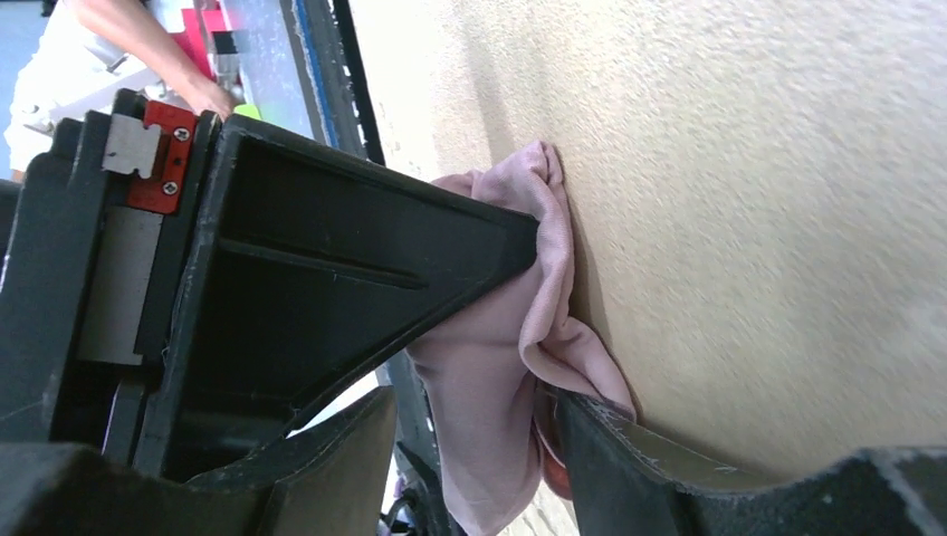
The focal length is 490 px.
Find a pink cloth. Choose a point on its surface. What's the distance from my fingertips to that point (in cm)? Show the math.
Where the fingertips would meet: pixel (474, 393), depth ≈ 14.6 cm
Pink cloth: pixel (510, 341), depth ≈ 13.4 cm
Forward = object depth - fingertip depth = 13.4 - 14.6 = -1.2 cm
Right of the fingertips ≈ 1.0 cm
Down from the fingertips ≈ -1.7 cm
Distance = √(forward² + right² + down²) = √((-1.2)² + 1.0² + (-1.7)²) = 2.3 cm
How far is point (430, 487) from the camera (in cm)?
33.6
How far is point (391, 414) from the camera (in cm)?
11.8
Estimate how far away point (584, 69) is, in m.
0.108
